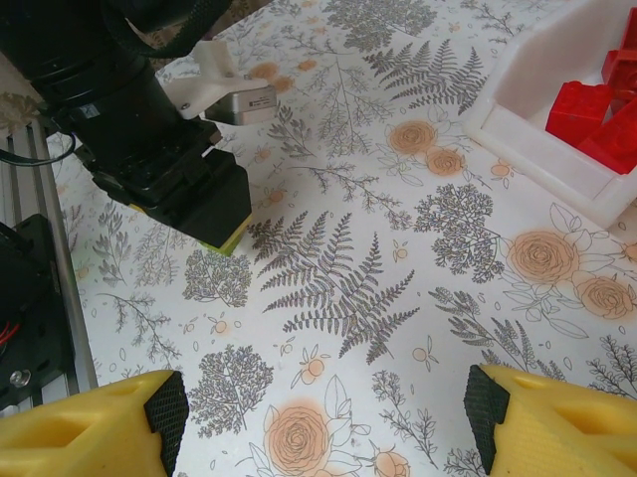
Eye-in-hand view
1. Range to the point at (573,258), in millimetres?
Maybe 247 mm.
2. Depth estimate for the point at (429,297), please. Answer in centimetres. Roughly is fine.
I'd say 26 cm.
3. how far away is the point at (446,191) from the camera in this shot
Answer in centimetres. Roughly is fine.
The camera is 30 cm from the point at (446,191).
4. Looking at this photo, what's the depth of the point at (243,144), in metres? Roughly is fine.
The camera is 0.39 m from the point at (243,144).
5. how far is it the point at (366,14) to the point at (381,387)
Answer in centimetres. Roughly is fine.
About 43 cm, straight-line.
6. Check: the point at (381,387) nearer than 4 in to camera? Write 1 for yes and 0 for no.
0
